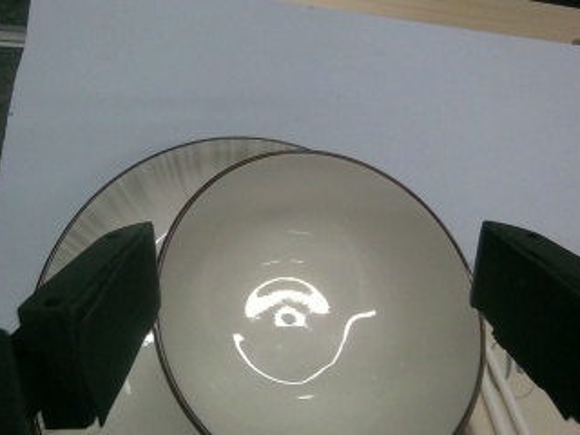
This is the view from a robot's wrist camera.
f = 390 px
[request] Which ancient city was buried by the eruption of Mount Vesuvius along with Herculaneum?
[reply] Pompeii was buried by the eruption of Mount Vesuvius in AD 79.
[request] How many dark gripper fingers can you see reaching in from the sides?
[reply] Two
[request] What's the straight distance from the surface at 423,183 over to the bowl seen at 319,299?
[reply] 11.7cm
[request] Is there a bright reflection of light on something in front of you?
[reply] Yes, there is
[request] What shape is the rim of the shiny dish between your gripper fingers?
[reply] Round
